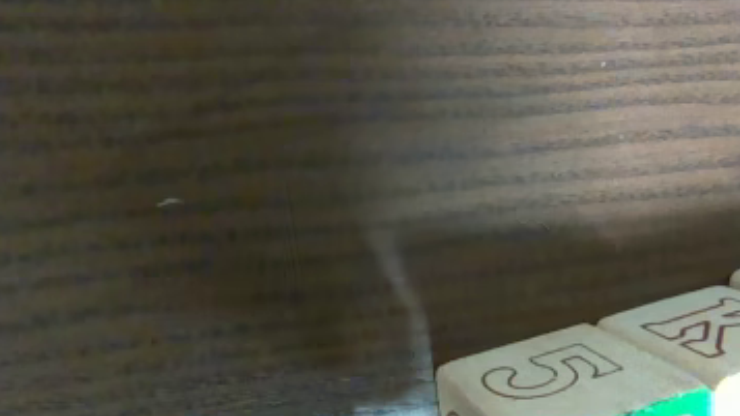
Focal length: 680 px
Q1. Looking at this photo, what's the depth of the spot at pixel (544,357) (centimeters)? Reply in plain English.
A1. The estimated depth of the spot at pixel (544,357) from the camera is 10.2 cm.

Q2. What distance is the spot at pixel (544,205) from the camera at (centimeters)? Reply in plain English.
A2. The spot at pixel (544,205) has a depth from the camera of 10.8 cm.

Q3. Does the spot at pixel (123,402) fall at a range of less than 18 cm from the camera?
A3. yes

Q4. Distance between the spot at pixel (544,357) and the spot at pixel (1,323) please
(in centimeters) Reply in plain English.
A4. The spot at pixel (544,357) and the spot at pixel (1,323) sit about 7.6 cm from each other.

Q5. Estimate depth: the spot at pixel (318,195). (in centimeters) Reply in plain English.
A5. Measured from the camera, the spot at pixel (318,195) is 9.8 cm away.

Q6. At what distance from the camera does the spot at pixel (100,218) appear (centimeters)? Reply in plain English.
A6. The spot at pixel (100,218) appears at a camera distance of 9.1 cm.

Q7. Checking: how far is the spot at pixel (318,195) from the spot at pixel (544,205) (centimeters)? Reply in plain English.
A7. A string stretched from the spot at pixel (318,195) to the spot at pixel (544,205) would measure 3.7 cm.

